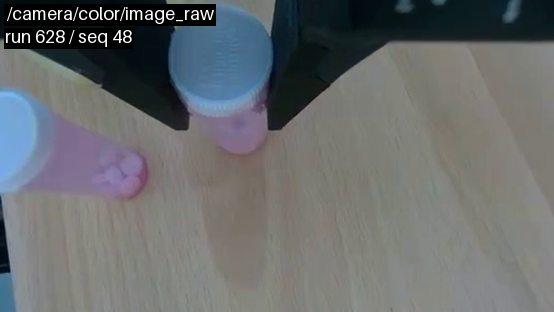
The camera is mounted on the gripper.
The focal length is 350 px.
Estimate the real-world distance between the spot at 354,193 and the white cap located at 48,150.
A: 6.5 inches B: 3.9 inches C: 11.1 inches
B
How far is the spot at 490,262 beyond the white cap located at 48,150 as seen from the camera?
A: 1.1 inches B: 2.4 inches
A
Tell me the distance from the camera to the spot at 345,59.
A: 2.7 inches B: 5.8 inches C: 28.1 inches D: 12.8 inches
A
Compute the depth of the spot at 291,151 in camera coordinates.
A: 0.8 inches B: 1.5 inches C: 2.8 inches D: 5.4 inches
D
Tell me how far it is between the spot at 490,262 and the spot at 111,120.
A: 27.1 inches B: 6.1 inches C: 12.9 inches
B
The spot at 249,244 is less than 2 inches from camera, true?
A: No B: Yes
A
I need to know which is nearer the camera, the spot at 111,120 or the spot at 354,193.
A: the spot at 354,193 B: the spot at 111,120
A
